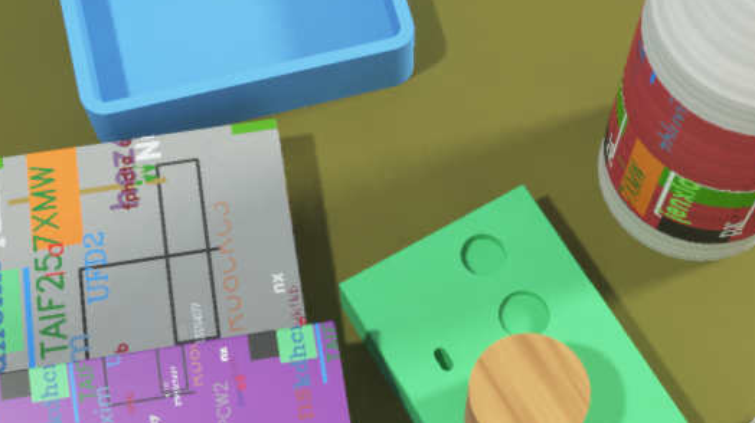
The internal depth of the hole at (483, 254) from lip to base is 0.005 meters.
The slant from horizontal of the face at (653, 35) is 88°.
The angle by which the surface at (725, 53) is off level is 56°.
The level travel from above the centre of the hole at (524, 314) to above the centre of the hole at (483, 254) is 0.024 meters.
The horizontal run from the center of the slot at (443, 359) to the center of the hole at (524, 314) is 0.030 meters.
